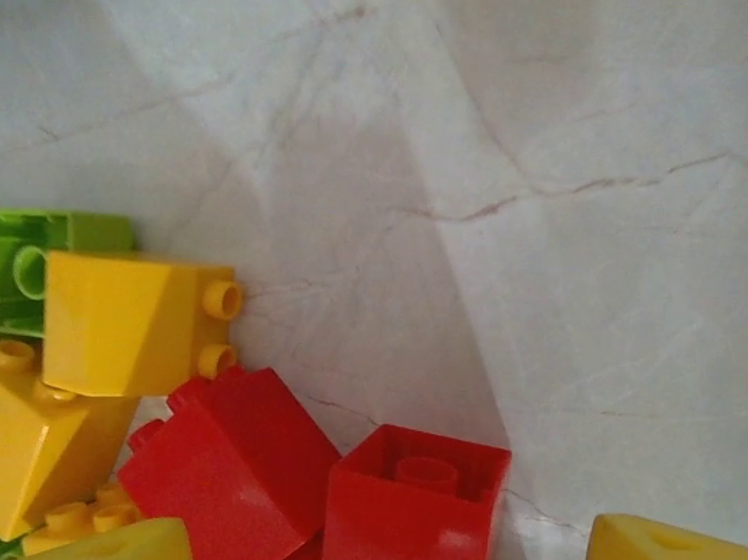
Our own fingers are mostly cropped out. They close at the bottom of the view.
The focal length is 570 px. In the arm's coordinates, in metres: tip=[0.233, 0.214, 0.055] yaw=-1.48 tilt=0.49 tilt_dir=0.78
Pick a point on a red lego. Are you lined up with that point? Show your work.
Red lego: at (411, 499)
Going straight down, the gripper lands at: (409, 515)
Gap right in the picture ≈ 0.000 m
Gap up in the picture ≈ 0.003 m
Picture right, in the arm's axes = (cos(yaw), sin(yaw)) = (cos(-1.48), sin(-1.48)) = (0.091, -0.996)
Picture up, in the arm's axes = (-sin(yaw), cos(yaw)) = (0.996, 0.091)
Move = gap right · picture right + gap up · picture up = 0.000 · (0.091, -0.996) + 0.003 · (0.996, 0.091) = (0.003, 0.000) m
Goal = tip + move = (0.233, 0.214) + (0.003, 0.000) = (0.236, 0.214) m
Length of the move = √(0.003² + 0.000²) = 0.003 m
Lined up (within 0.02 m)? 0.003 < 0.02, so yes
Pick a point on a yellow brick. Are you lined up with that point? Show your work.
Yellow brick: at (23, 449)
Going straight down, the gripper lands at: (409, 515)
Gap right in the picture ≈ -0.097 m
Gap up in the picture ≈ 0.004 m
Picture right, in the arm's axes = (cos(yaw), sin(yaw)) = (cos(-1.48), sin(-1.48)) = (0.091, -0.996)
Picture up, in the arm's axes = (-sin(yaw), cos(yaw)) = (0.996, 0.091)
Move = gap right · picture right + gap up · picture up = -0.097 · (0.091, -0.996) + 0.004 · (0.996, 0.091) = (-0.005, 0.097) m
Goal = tip + move = (0.233, 0.214) + (-0.005, 0.097) = (0.228, 0.311) m
Length of the move = √((-0.005)² + 0.097²) = 0.097 m
Lined up (within 0.02 m)? 0.097 ≥ 0.02, so no
